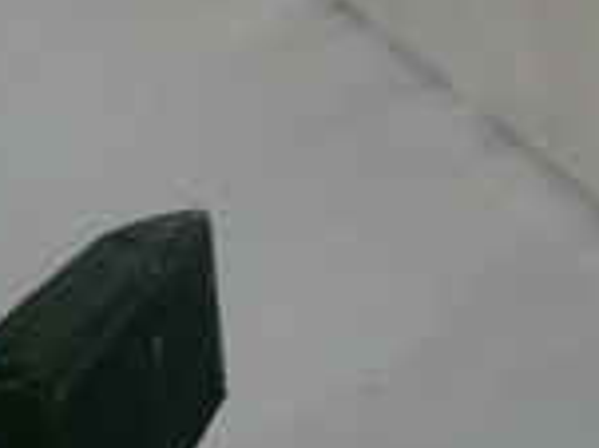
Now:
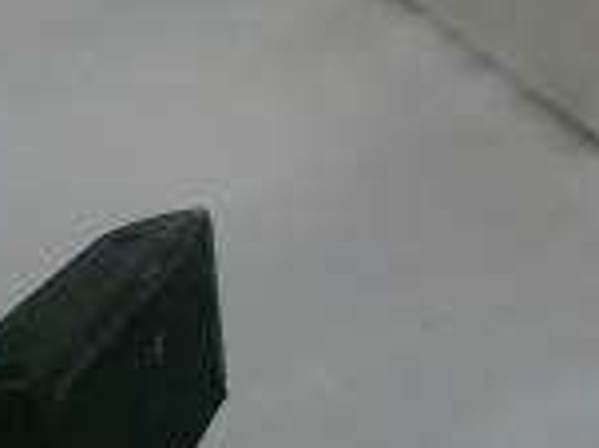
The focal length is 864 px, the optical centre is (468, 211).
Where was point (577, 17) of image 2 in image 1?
[532, 37]
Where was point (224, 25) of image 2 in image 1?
[157, 41]
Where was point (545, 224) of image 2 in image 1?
[503, 262]
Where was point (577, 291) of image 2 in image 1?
[538, 340]
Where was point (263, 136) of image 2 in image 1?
[197, 167]
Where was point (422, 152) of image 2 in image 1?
[370, 182]
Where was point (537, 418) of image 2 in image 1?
out of view
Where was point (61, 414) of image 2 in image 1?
on the gripper
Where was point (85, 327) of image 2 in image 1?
on the gripper
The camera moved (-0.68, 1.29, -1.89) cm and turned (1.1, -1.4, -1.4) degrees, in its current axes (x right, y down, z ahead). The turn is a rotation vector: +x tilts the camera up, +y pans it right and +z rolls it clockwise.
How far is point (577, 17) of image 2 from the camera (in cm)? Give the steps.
Same point in image 1: (532, 37)
Lens distortion: small
With the camera's turn undone = (532, 37) rotated by (-1.1, 1.4, 1.4) degrees = (557, 56)
Parallax in y = 56 - 17 = 39 px
Pixels from centre = 56 - 211 = -155 px
Depth = (focal length * move down - pixels from centre * move ahead) / parallax = (864 * 1.29 - (-155) * (-1.89)) / 39 = (1114.56 - 292.95) / 39 = 821.61 / 39 = 21.1 cm
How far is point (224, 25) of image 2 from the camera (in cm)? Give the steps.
Same point in image 1: (157, 41)
Lens distortion: small
With the camera's turn undone = (157, 41) rotated by (-1.1, 1.4, 1.4) degrees = (186, 52)
Parallax in x = 186 - 224 = -38 px
Pixels from centre = 186 - 468 = -282 px
Depth = (focal length * move right - pixels from centre * move ahead) / parallax = (864 * (-0.68) - (-282) * (-1.89)) / (-38) = (-587.52 - 532.98) / (-38) = -1120.5 / (-38) = 29.5 cm
